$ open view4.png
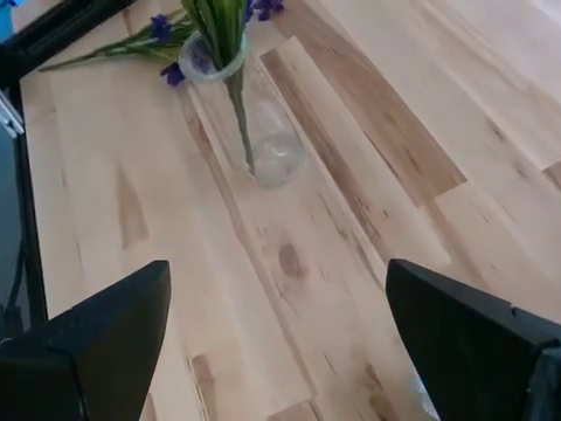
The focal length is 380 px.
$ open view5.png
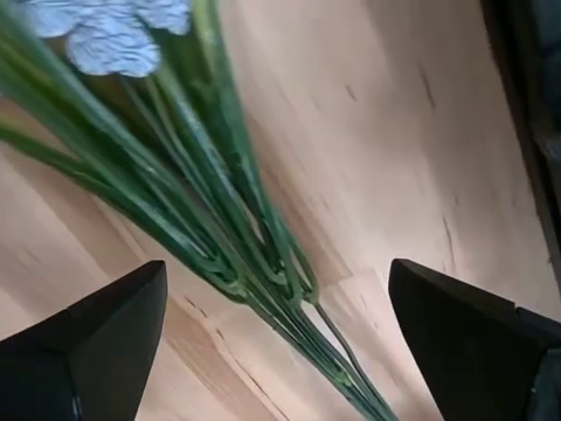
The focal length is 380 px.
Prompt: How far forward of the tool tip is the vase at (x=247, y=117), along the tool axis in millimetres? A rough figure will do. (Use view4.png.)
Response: Around 199 mm forward.

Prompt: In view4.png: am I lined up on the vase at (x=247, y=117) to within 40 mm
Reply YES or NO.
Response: YES

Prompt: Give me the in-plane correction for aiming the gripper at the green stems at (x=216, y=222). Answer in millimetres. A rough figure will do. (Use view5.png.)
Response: Approximately 20 mm left and 8 mm up.

